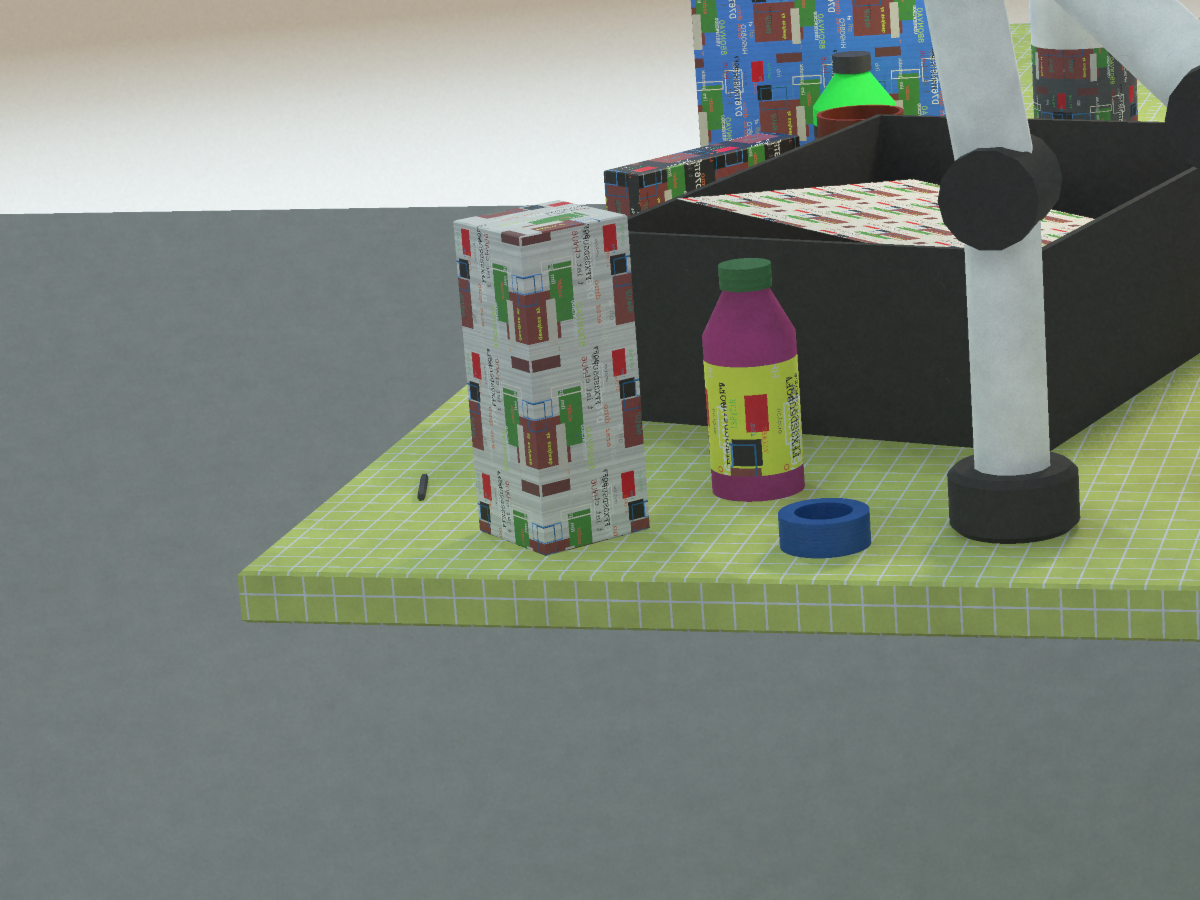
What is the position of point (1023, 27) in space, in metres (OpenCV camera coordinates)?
(0.447, -0.446, 3.544)

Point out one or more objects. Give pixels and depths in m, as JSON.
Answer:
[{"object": "bottle", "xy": [752, 388], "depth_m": 1.894}, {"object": "box", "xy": [552, 375], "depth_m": 1.820}]

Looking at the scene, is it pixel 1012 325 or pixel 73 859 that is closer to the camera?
pixel 1012 325

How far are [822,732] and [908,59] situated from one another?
53.70 inches

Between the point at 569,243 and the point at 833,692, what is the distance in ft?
7.406

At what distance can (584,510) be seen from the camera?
184.8cm

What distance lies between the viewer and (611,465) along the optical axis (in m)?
1.853

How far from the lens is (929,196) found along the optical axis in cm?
228.0

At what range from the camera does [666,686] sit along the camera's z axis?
407.7cm

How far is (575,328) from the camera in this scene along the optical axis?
5.980 feet

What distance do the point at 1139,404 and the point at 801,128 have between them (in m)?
0.705

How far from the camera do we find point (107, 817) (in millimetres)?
3789

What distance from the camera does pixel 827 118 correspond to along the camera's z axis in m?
2.498

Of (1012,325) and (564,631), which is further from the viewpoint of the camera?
(564,631)

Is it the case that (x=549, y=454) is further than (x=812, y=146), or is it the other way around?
(x=812, y=146)

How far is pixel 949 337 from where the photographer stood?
6.482 ft

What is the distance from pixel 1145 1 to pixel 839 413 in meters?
0.450

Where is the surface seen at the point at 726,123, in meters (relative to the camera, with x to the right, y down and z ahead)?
(0.102, -0.263, 2.703)
